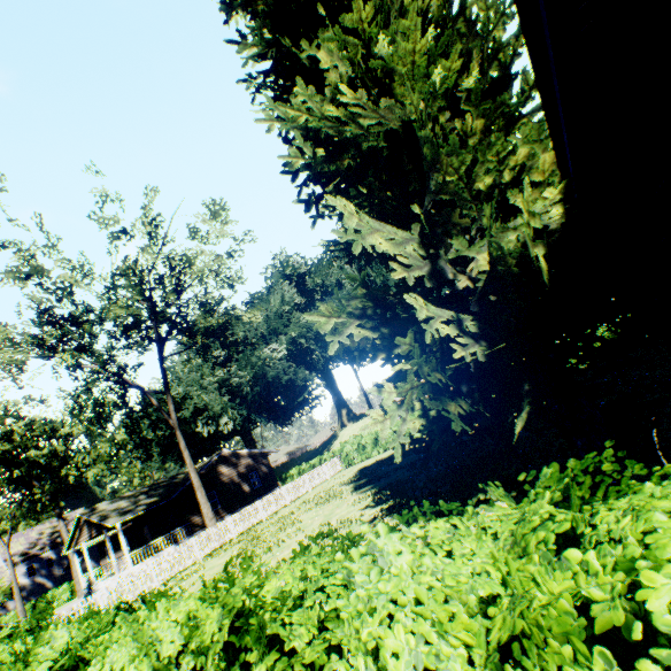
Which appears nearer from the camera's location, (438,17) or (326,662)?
(326,662)

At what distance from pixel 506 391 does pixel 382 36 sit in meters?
7.43

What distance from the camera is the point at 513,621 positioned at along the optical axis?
1142 millimetres

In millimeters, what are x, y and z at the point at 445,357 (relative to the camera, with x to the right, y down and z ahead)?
(2113, 441, 6994)

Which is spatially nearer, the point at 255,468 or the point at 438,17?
the point at 438,17

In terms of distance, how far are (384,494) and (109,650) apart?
12317 millimetres

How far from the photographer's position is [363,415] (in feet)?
205

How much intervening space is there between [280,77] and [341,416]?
2117 inches

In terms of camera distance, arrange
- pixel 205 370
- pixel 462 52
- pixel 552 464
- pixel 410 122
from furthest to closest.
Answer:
pixel 205 370 → pixel 462 52 → pixel 410 122 → pixel 552 464

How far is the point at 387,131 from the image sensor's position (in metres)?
8.63

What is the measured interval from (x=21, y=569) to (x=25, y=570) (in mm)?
570

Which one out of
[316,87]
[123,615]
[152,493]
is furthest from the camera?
[152,493]

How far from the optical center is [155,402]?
26417 millimetres

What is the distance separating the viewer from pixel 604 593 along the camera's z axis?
1004mm

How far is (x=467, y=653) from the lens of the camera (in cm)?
141

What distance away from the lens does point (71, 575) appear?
52.1m

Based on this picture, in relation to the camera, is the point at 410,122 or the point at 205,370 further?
the point at 205,370

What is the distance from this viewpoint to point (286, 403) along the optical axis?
48145 millimetres

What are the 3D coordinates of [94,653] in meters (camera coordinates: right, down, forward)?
(-2.18, 2.89, 3.38)

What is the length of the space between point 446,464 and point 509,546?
44.3 ft

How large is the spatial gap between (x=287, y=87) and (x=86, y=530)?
3643cm

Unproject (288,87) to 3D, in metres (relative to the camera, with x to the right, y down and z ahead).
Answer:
(-1.27, -6.83, 10.25)

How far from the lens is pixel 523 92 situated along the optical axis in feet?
28.0
